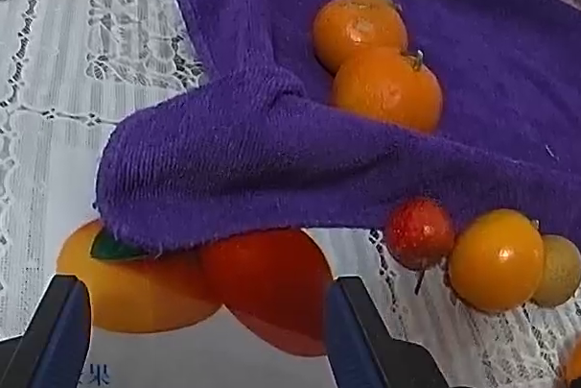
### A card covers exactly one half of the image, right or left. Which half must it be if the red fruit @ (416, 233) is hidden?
right

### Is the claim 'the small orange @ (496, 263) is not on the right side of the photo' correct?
no

